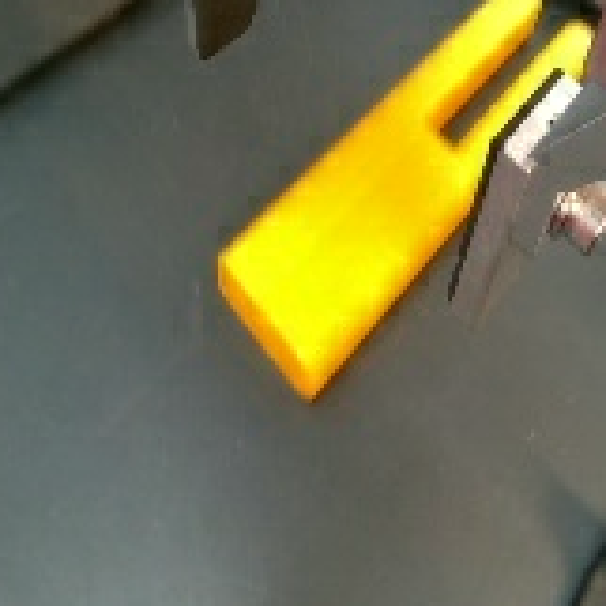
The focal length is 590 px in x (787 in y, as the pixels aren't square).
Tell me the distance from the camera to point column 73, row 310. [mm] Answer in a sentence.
The camera is 173 mm from point column 73, row 310.
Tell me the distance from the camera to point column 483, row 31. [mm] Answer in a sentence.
The camera is 209 mm from point column 483, row 31.
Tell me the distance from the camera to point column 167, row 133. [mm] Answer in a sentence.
The camera is 202 mm from point column 167, row 133.
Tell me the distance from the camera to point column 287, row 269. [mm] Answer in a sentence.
The camera is 165 mm from point column 287, row 269.
